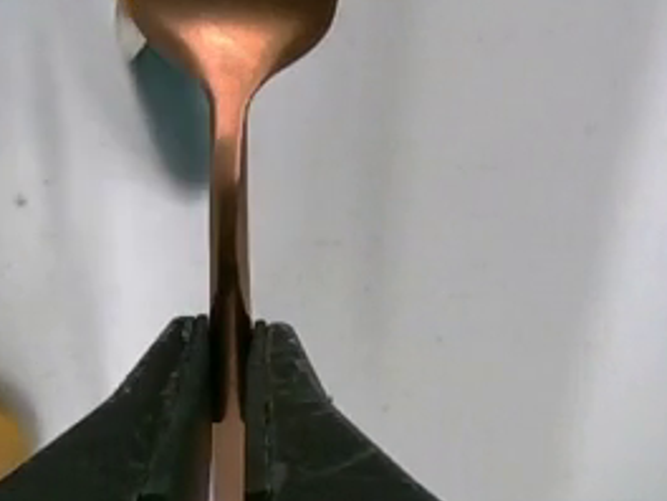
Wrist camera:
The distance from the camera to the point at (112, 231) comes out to 22.9 centimeters.
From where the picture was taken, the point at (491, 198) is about 23.3 centimeters away.
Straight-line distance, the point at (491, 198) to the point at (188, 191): 7.0 centimeters.
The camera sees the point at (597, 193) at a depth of 23.5 centimeters.
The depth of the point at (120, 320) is 24.0 centimeters.
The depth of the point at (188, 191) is 22.5 centimeters.
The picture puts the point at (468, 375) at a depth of 25.7 centimeters.
